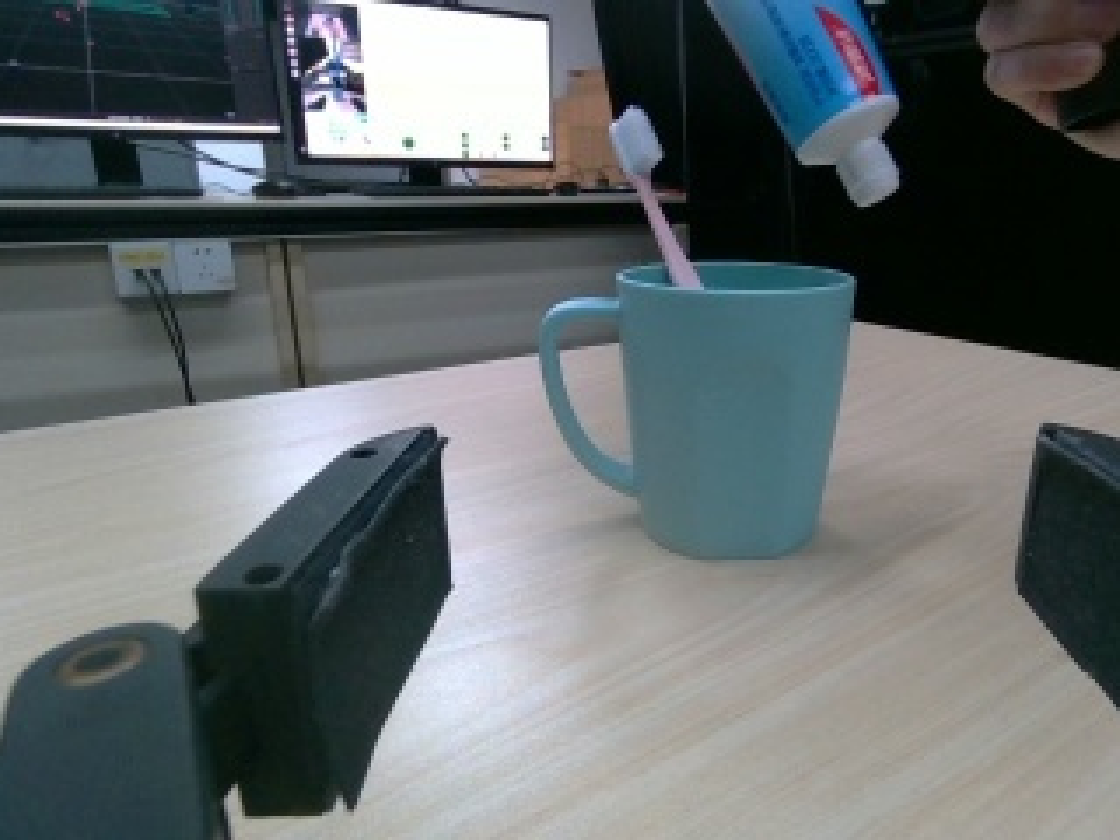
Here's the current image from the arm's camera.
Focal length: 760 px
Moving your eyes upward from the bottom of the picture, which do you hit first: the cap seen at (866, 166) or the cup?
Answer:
the cup
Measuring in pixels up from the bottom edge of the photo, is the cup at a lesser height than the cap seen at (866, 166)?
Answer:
yes
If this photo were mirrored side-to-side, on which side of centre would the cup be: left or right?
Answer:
left
